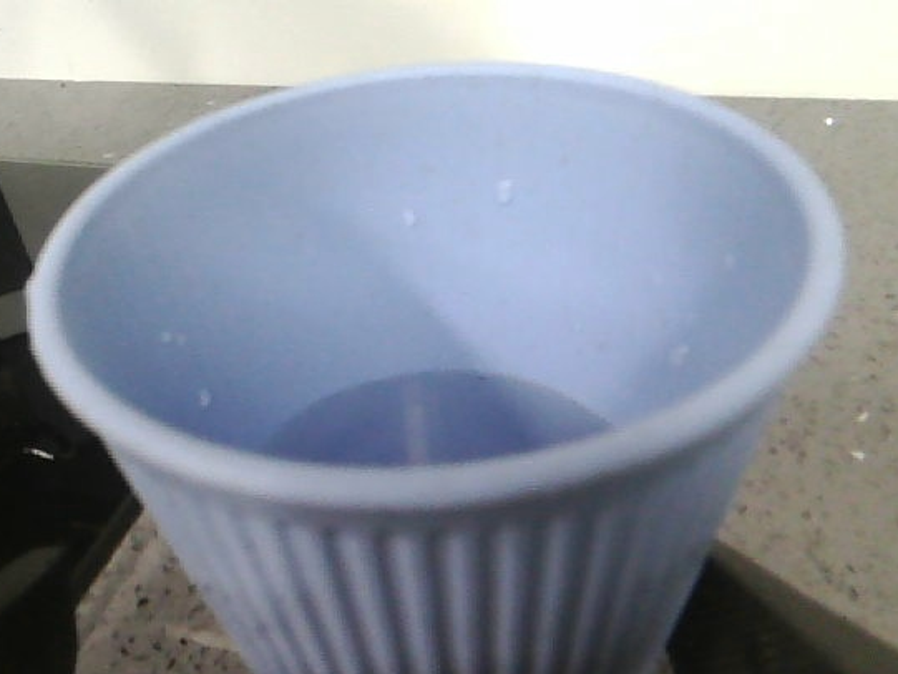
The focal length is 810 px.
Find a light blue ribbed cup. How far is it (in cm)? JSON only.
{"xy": [596, 239], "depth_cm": 11.5}
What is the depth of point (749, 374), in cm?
7.0
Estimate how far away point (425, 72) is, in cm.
11.3
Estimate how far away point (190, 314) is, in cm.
10.3
